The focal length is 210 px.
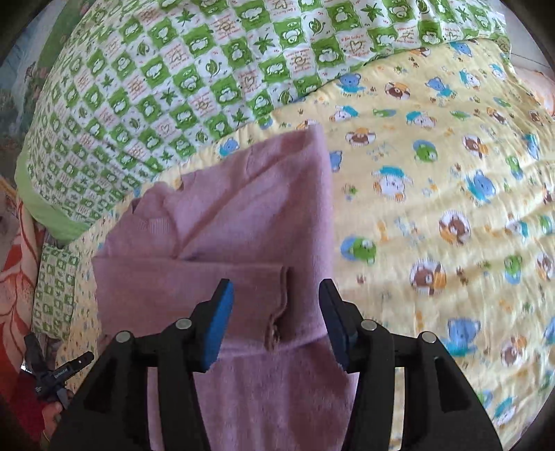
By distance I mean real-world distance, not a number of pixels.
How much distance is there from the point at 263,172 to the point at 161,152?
23.6 cm

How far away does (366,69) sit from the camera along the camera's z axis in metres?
0.195

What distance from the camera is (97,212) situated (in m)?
0.432

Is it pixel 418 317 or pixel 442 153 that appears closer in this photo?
pixel 418 317

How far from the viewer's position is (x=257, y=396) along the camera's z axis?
0.452 feet

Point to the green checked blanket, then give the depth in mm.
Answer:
(194,80), 228 mm

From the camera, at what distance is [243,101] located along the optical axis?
0.850 ft

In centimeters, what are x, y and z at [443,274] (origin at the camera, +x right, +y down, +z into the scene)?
(12.6, 3.4, 12.1)

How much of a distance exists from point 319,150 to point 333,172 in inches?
1.03

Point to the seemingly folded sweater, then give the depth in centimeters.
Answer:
[242, 222], 19.2 centimeters

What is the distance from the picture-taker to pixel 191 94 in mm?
246

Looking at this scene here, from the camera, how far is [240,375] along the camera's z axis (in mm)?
156

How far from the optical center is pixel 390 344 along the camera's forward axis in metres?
0.061

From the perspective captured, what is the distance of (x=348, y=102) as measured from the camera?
21.8 centimetres

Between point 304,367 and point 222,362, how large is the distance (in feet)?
0.274

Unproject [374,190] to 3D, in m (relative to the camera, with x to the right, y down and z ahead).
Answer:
(0.084, -0.032, 0.165)

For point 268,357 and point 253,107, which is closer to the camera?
point 268,357

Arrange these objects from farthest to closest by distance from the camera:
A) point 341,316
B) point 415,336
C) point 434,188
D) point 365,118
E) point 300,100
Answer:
point 300,100 > point 365,118 > point 434,188 > point 415,336 > point 341,316

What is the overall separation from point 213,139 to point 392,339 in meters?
0.347
